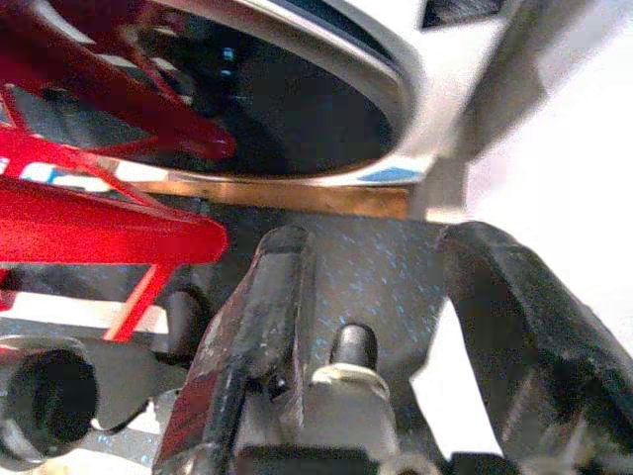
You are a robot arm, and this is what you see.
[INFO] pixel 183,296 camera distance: 69.1 cm
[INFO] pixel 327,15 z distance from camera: 21.0 cm
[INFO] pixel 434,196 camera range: 78.4 cm
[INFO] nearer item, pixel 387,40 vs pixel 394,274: Pixel 387,40
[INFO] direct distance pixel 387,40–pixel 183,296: 56.7 cm
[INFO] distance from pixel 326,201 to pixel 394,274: 18.4 cm
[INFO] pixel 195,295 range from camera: 70.2 cm
